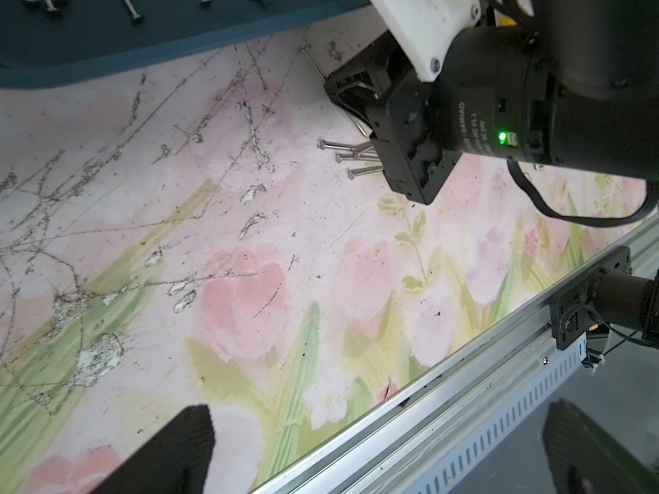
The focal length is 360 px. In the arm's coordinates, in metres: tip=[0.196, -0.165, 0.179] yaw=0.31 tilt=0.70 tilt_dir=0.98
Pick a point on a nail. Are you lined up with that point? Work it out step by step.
Nail: pixel (137, 17)
Where the gripper would land if it went straight down: (235, 292)
Gap right in the image ≈ -0.048 m
Gap up in the image ≈ 0.145 m
Image right, in the arm's axes = (cos(yaw), sin(yaw)) = (cos(0.31), sin(0.31)) = (0.952, 0.305)
Image up, in the arm's axes = (-sin(yaw), cos(yaw)) = (-0.305, 0.952)
Move = gap right × image right + gap up × image up = -0.048 × (0.952, 0.305) + 0.145 × (-0.305, 0.952) = (-0.090, 0.123) m
New position = tip + move = (0.196, -0.165) + (-0.090, 0.123) = (0.106, -0.042) m
Distance to move = √((-0.090)² + 0.123²) = 0.152 m
Lined up (within 0.02 m)? 0.152 ≥ 0.02, so no
